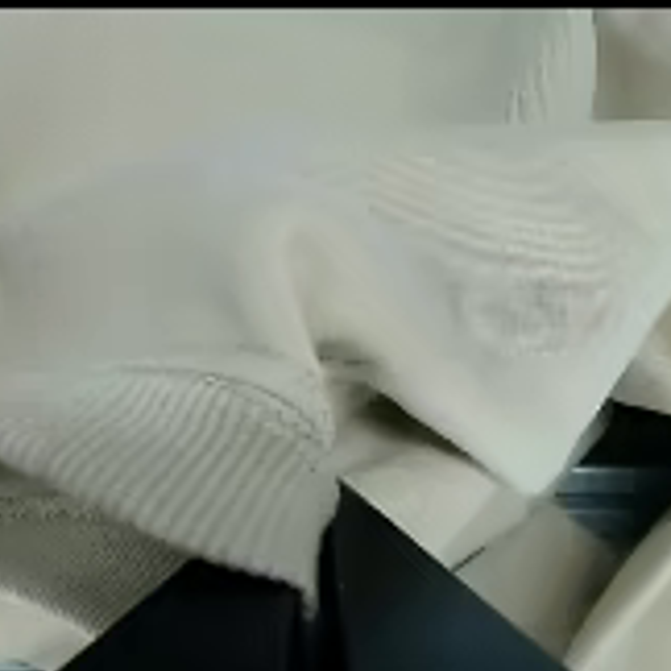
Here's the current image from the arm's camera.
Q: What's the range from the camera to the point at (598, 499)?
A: About 0.472 m
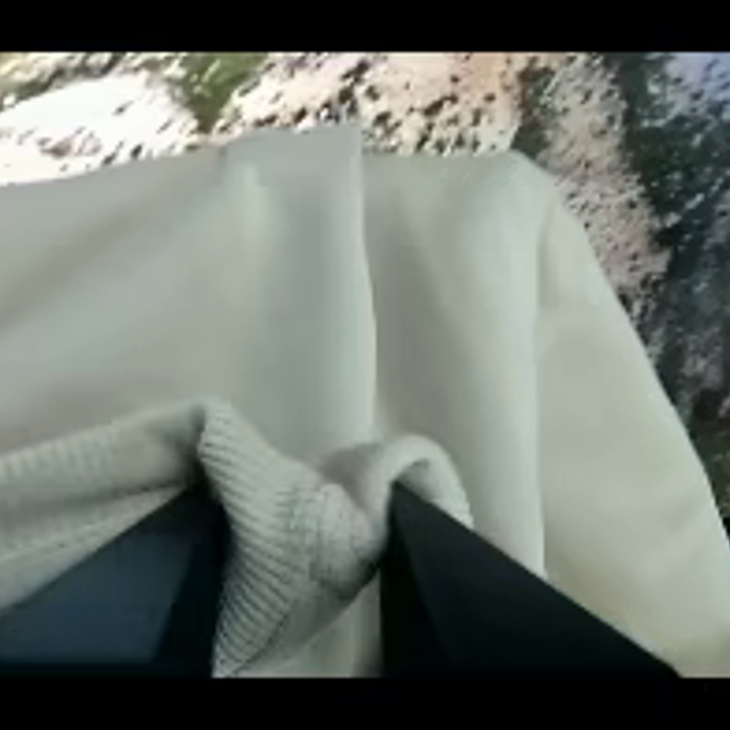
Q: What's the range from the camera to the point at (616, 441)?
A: About 0.330 m
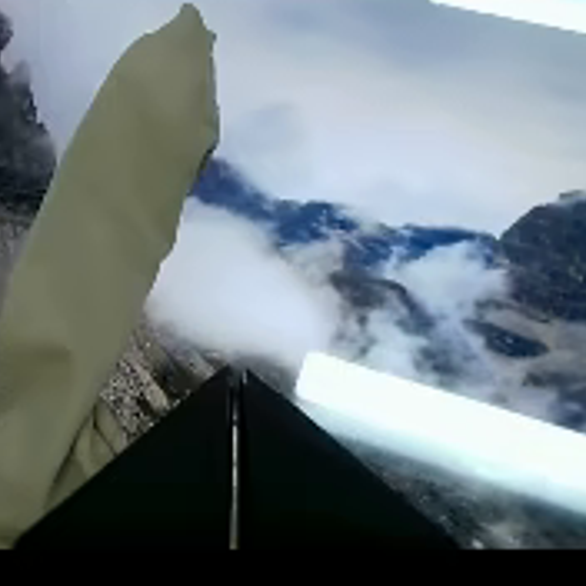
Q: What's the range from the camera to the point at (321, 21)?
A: About 0.635 m
